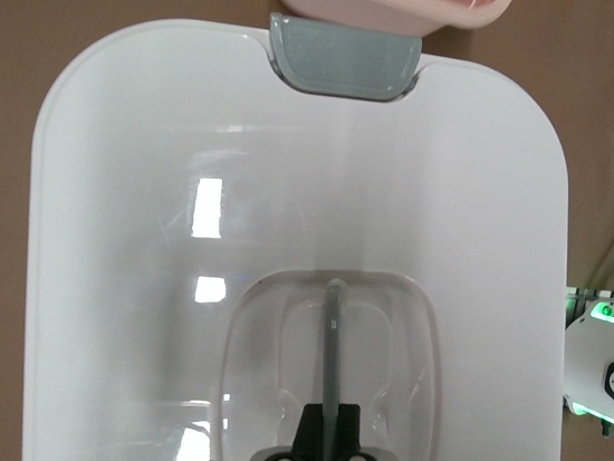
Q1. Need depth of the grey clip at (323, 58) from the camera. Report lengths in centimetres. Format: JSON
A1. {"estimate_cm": 16.6}

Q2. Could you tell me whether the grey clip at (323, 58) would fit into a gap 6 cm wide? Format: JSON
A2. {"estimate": true}

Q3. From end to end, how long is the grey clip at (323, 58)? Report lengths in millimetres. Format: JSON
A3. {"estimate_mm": 56}

